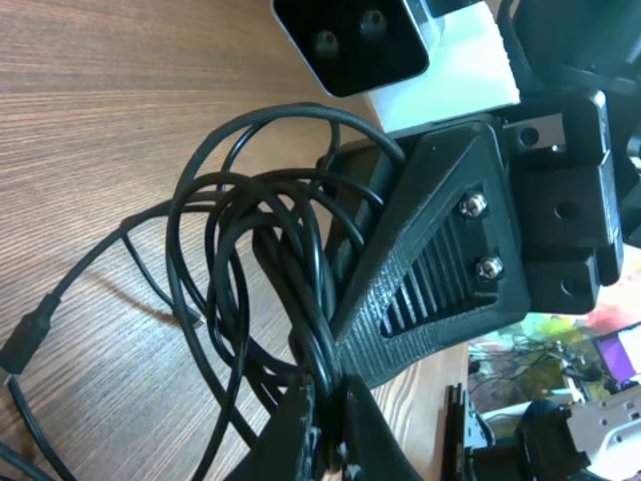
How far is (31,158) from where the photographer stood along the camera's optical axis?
0.240 meters

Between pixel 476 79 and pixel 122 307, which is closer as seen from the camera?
pixel 476 79

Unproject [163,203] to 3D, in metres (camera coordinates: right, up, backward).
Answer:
(-0.103, 0.024, -0.288)

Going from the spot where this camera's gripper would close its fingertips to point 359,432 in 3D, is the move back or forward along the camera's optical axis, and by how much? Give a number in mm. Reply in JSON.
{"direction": "back", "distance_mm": 29}

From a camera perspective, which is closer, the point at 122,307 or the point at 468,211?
the point at 468,211

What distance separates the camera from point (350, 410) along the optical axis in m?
0.074

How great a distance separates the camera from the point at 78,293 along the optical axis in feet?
0.757

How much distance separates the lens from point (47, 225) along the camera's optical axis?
23.2cm

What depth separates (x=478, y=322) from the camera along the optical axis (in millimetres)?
124

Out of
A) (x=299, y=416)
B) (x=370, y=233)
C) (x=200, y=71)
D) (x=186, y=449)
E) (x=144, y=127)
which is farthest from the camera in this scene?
(x=200, y=71)

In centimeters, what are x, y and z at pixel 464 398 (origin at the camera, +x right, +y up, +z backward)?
(20.2, -22.3, -60.1)

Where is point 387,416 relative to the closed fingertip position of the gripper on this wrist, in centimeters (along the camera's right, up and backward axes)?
(6.9, -14.9, -35.4)

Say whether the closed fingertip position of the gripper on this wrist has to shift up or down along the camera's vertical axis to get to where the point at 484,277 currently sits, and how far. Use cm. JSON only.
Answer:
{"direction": "up", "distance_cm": 2.3}

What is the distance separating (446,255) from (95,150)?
9.67 inches

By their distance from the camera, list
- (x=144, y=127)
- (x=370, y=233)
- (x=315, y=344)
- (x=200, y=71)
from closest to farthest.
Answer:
(x=315, y=344) → (x=370, y=233) → (x=144, y=127) → (x=200, y=71)

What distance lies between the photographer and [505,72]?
0.439 feet

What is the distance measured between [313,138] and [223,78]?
0.163 metres

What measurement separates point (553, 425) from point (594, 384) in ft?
6.763

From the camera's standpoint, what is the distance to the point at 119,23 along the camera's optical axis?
1.147ft

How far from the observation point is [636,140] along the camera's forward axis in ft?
0.476

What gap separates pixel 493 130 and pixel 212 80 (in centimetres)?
37.0

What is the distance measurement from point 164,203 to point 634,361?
2.503 meters

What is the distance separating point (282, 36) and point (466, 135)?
604 millimetres

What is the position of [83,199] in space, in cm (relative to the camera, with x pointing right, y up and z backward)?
(-13.9, 2.4, -25.7)

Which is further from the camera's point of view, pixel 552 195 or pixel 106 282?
pixel 106 282

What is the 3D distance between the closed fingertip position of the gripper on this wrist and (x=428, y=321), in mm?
36

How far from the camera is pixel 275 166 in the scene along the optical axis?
1.533 ft
